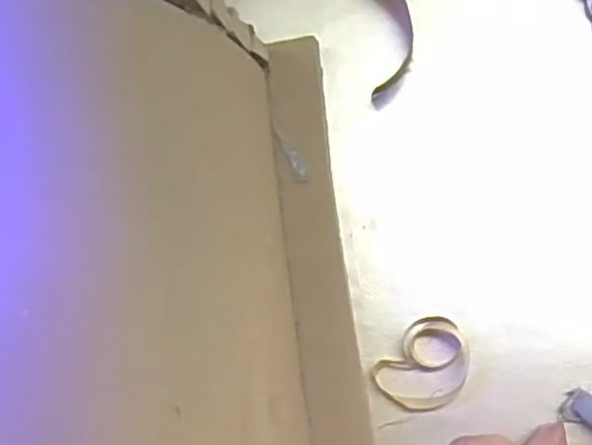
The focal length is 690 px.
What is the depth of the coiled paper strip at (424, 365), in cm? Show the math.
Edges: (455, 323), (387, 398)
Real span ≈ 4.2 cm
Span in pixels = √((455 - 387)² + (398 - 323)²) = 101 px
Depth = focal length × real span / span in pixels = 690 × 4.2 / 101 = 28.7 cm
